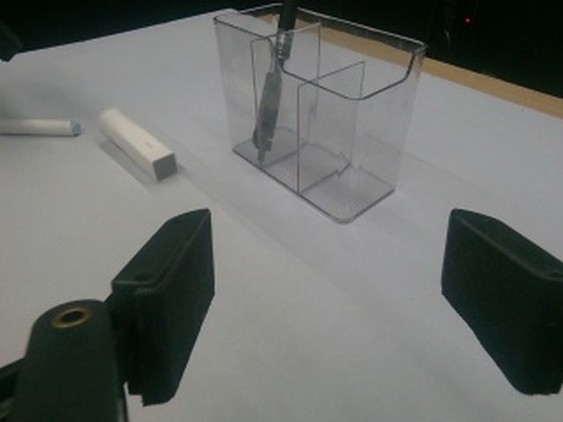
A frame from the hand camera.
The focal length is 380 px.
Q: Tell me which of the holder seen at (324, 115) and point (500, 21) sits nearer to the lens. Tell me briefly.
A: Looks like the holder seen at (324, 115).
Q: Tell me how far into the scene point (544, 39) sits, measured from the camera. A rough figure will do. Answer in a sentence.
A: Point (544, 39) sits about 1554 mm away.
Q: Say which is nearer to the lens: point (421, 58) or point (182, 39). Answer in a sentence.
A: I'd say point (421, 58).
Q: does point (271, 350) sit further than 400 mm away from the lens
Yes or no?
A: No.
Q: Give me the range from the camera to point (6, 50). A rough figure will do. Tell me briefly.
A: Maybe 325 mm.
Q: Quick one: depth of point (514, 400)? A rough figure will do. Answer in a sentence.
A: Point (514, 400) sits about 161 mm away.
Q: The holder seen at (324, 115) from point (514, 400), distance? A rough figure will do. Tell me briefly.
A: approx 161 mm
